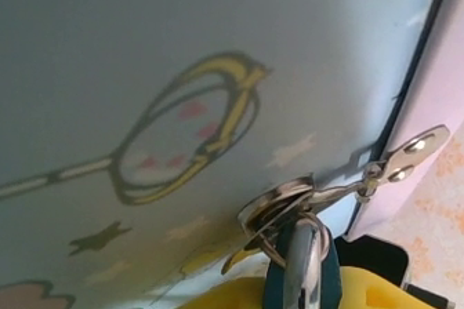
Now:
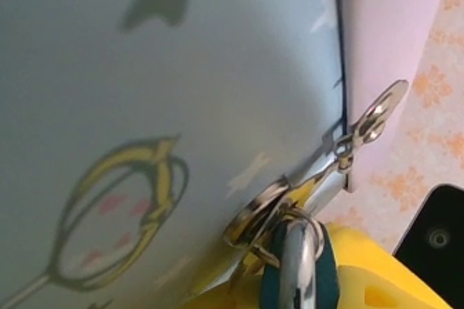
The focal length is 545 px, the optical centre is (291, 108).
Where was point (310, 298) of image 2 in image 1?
moved
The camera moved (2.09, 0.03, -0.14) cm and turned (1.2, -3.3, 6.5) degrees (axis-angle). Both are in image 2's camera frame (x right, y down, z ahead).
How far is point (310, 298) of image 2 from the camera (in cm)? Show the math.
Match in image 1: it moved, so can't triangulate
Depth by eye ≈ 7.0 cm
